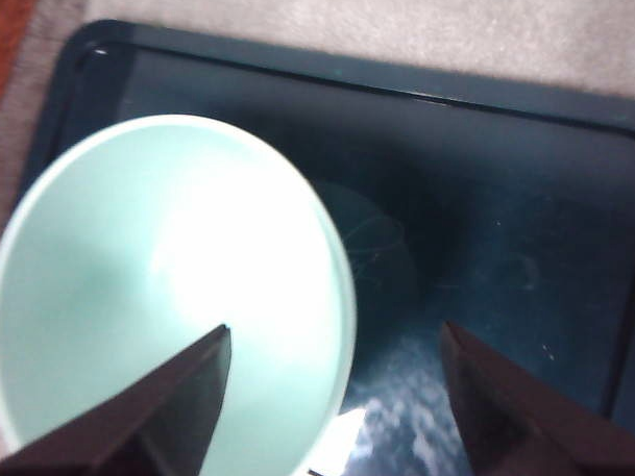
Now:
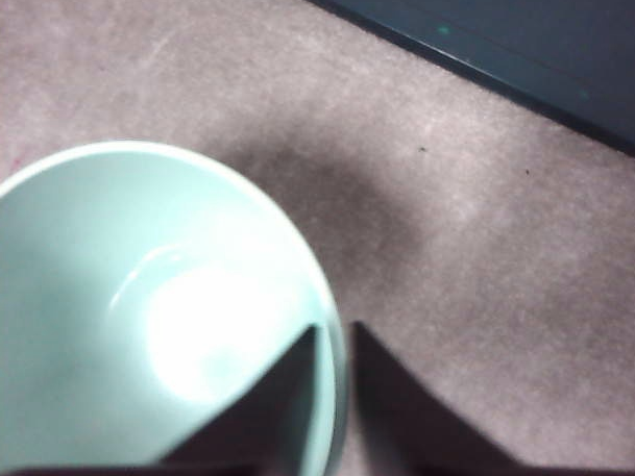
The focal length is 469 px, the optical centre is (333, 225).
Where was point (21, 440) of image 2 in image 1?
out of view
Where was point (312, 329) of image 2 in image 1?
on the gripper
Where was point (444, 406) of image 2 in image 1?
on the gripper
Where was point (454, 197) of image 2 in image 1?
out of view
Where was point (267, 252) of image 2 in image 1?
out of view
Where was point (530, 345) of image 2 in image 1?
out of view
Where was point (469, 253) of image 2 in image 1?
out of view
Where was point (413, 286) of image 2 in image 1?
out of view
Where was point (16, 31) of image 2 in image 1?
out of view
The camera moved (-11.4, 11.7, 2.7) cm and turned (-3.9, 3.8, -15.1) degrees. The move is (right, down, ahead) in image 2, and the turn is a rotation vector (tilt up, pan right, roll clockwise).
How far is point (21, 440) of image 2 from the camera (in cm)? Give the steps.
Match in image 1: out of view, so can't triangulate
Estimated depth ≈ 14.3 cm
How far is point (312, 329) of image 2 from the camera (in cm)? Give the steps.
Match in image 1: it moves with the camera, so can't triangulate
Estimated depth ≈ 11.5 cm
